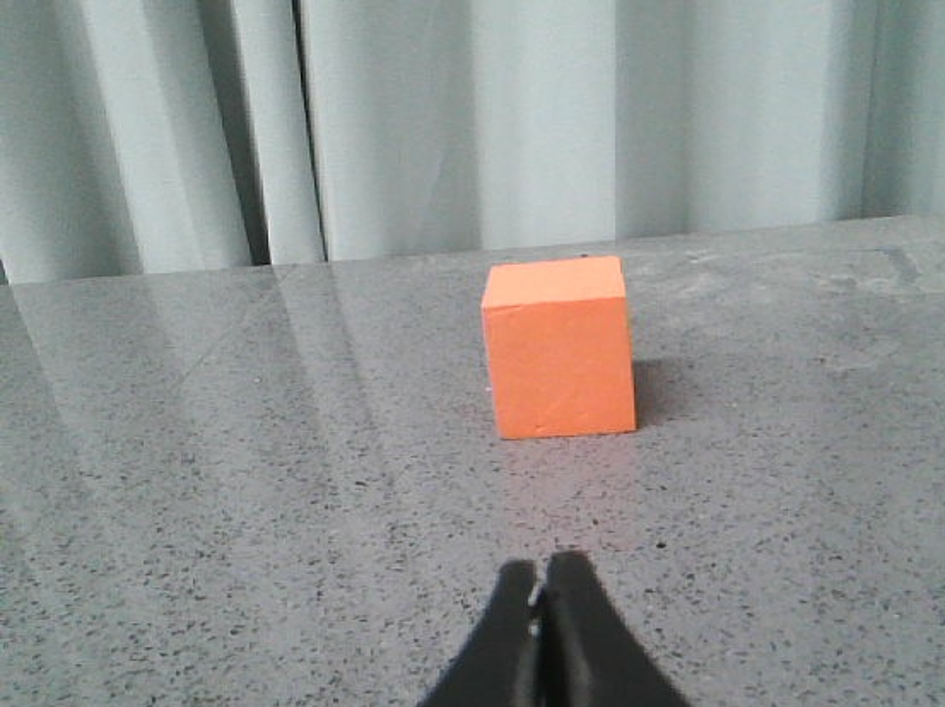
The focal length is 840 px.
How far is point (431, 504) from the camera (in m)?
0.320
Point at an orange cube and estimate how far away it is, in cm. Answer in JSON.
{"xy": [559, 347], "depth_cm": 34.4}
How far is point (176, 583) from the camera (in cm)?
28.6
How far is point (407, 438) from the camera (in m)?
0.373
